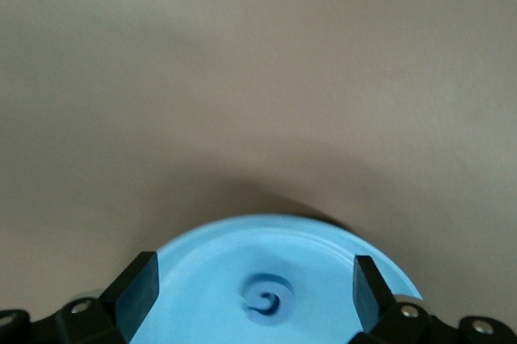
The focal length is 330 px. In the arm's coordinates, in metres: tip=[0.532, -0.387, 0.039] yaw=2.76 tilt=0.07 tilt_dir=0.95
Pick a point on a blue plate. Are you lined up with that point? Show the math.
Blue plate: pixel (266, 279)
Where the gripper would land: (261, 239)
Error right in the picture ≈ 0.003 m
Error up in the picture ≈ -0.027 m
Picture right, in the arm's axes = (cos(yaw), sin(yaw)) = (cos(2.76), sin(2.76)) = (-0.928, 0.372)
Picture up, in the arm's axes = (-sin(yaw), cos(yaw)) = (-0.372, -0.928)
Move = error right · picture right + error up · picture up = 0.003 · (-0.928, 0.372) + (-0.027) · (-0.372, -0.928) = (0.007, 0.026) m
Goal = tip + move = (0.532, -0.387) + (0.007, 0.026) = (0.539, -0.361) m
Length of the move = √(0.007² + 0.026²) = 0.027 m
Lined up (within 0.02 m)? 0.027 ≥ 0.02, so no
